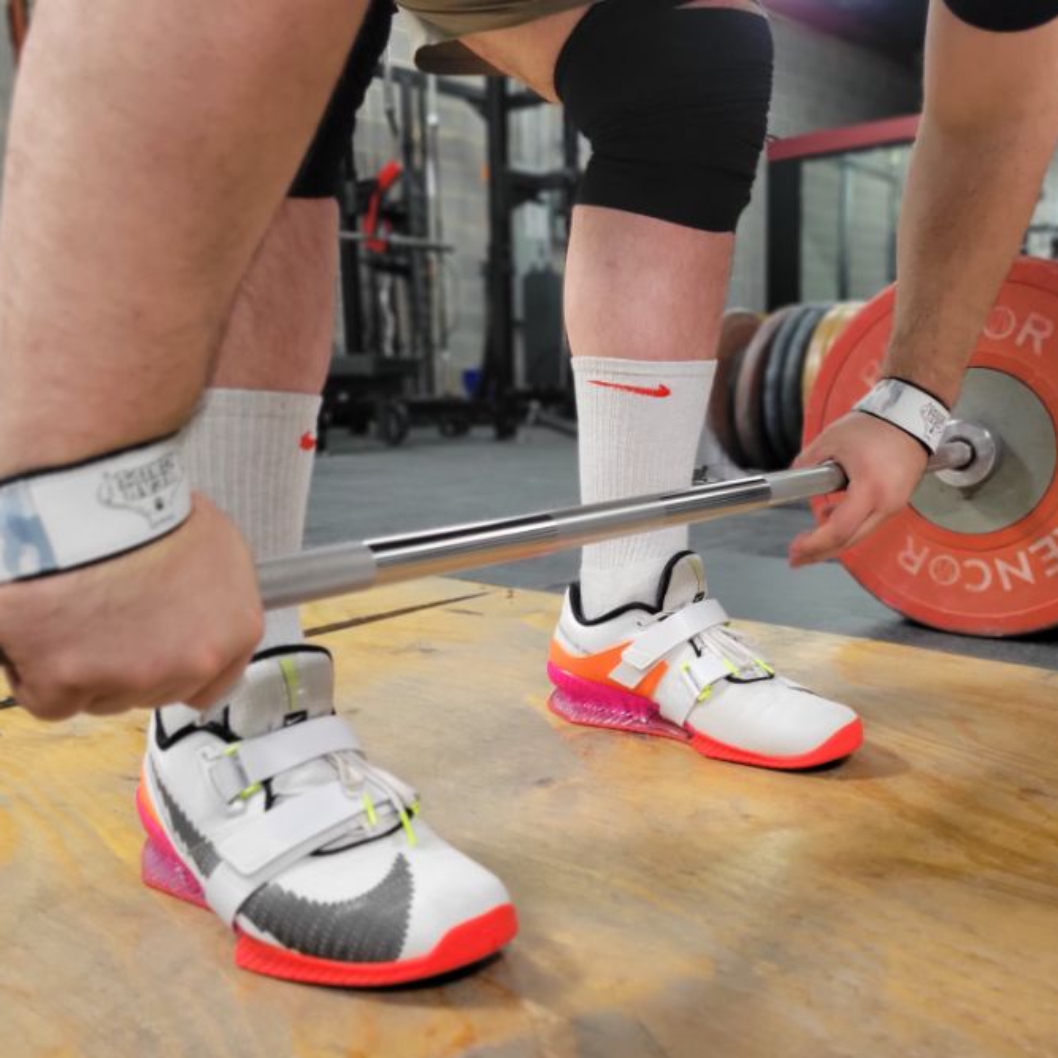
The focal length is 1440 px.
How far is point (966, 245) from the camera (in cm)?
103.3
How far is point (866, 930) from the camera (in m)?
0.836
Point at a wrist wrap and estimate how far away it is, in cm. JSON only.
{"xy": [70, 517], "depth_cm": 60.7}
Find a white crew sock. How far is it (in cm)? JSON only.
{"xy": [257, 473], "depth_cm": 91.0}
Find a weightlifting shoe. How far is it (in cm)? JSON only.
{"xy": [308, 839], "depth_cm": 83.2}
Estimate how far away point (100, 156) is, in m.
0.591
